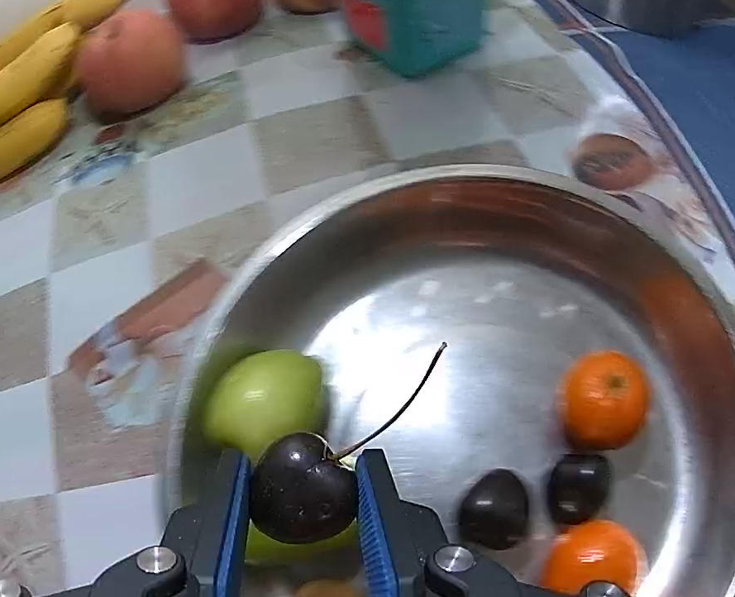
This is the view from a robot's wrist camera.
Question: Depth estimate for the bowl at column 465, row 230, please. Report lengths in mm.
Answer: About 220 mm.

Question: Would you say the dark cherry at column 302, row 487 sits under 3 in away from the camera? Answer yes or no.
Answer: no

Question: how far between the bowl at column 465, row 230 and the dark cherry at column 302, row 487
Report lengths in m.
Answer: Around 0.144 m, point to point.

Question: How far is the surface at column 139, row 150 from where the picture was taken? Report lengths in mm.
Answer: Estimated at 284 mm.

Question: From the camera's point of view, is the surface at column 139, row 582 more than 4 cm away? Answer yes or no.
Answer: yes

